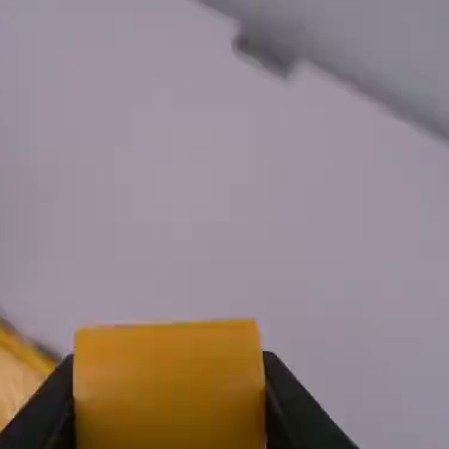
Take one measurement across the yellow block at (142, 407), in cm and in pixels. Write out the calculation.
True span: about 3.0 cm
Edge pixels: (75, 411), (263, 401)
Span in pixels = sqrt((263 - 75)^2 + (411 - 401)^2) = 188 px
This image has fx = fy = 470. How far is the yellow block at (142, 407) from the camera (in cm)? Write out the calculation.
Depth = focal length * true span / span in pixels = 470 * 3.0 / 188 = 7.5 cm
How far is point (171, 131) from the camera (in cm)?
43.2
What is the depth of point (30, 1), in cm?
48.9
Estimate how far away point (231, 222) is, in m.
0.40
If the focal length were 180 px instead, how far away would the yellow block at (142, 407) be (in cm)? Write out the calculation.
Depth = focal length * true span / span in pixels = 180 * 3.0 / 188 = 2.9 cm
